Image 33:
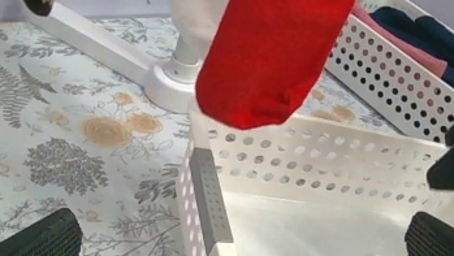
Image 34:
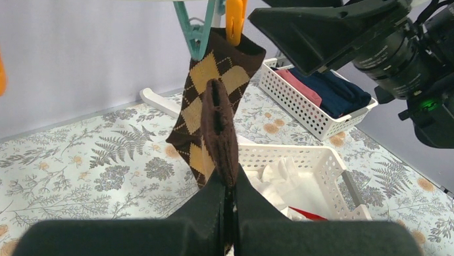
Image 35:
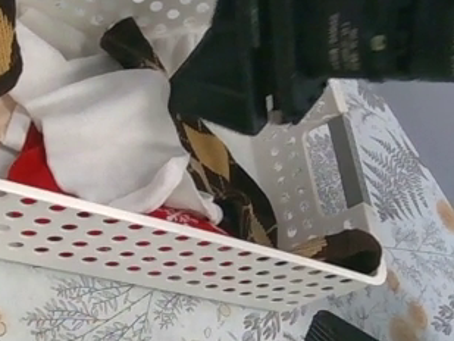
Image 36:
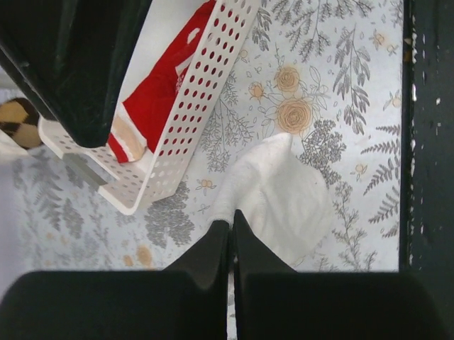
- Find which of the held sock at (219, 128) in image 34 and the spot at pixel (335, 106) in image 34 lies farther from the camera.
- the spot at pixel (335, 106) in image 34
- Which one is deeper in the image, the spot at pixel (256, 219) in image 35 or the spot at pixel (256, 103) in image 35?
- the spot at pixel (256, 219) in image 35
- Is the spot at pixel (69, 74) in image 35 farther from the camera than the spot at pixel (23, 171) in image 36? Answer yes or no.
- no
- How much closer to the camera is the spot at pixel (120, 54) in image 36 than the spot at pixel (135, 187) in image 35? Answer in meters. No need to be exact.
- 0.26 m
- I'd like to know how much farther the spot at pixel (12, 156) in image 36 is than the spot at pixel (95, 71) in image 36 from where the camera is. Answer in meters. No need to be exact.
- approximately 0.26 m
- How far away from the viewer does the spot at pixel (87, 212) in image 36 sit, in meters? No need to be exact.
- approximately 0.53 m
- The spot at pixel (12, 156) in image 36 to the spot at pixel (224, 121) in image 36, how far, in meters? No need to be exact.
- approximately 0.27 m
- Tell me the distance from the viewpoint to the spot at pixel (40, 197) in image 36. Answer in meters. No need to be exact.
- approximately 0.60 m
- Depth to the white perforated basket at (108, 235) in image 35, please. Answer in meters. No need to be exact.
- approximately 0.32 m
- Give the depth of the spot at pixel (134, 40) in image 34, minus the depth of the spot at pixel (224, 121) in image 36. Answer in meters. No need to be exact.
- 0.26 m
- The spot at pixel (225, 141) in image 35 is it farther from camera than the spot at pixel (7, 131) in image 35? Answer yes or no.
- yes
